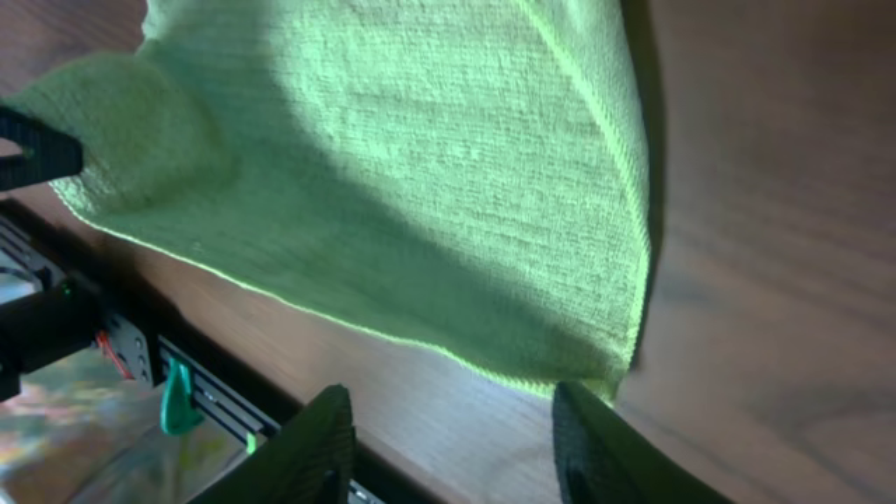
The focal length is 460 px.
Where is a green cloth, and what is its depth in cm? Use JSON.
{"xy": [374, 154], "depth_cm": 21.2}
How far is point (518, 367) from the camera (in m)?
0.203
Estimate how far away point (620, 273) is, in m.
0.175
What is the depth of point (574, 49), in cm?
15.4
